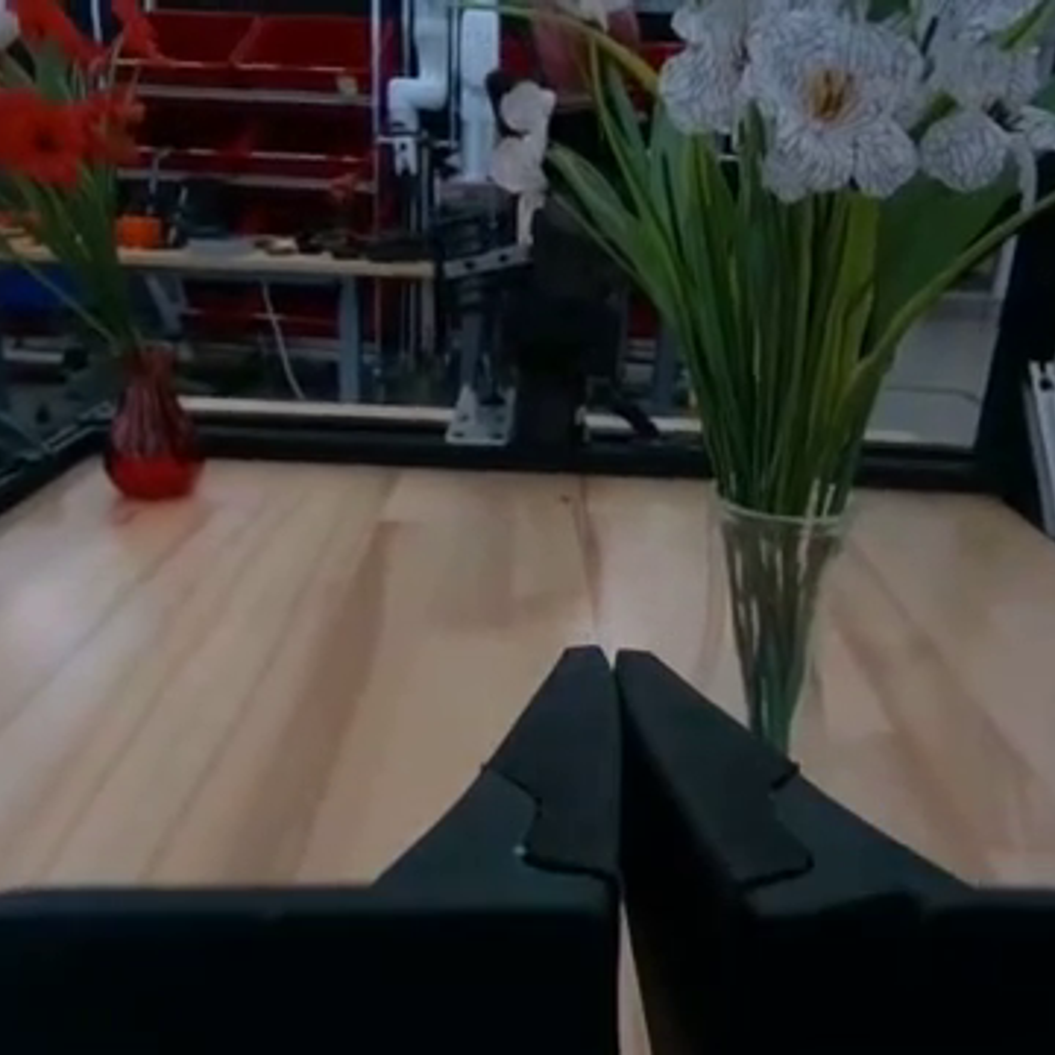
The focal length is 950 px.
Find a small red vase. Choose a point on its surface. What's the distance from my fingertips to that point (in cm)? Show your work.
Where the fingertips would meet: at (628, 702), depth ≈ 11.0 cm
Small red vase: at (153, 455), depth ≈ 66.2 cm
Forward = object depth − fingertip depth = 66.2 − 11.0 = 55.2 cm
Right of the fingertips ≈ -28.0 cm
Down from the fingertips ≈ -7.6 cm
Straight-line distance = √(forward² + right² + down²) = √(55.2² + (-28.0)² + (-7.6)²) = 62.4 cm
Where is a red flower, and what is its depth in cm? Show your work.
Location: (36, 145)
Opposite edges: (21, 173), (44, 100)
Size in pixels = √((44 − 21)² + (173 − 100)²) = 77 px
Physical size ≈ 4.2 cm
Distance from the camera = focal length × physical size / size in pixels = 950 × 4.2 / 77 = 51.8 cm
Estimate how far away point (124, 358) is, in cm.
64.3
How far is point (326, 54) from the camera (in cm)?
404.3
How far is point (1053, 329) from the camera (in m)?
0.718
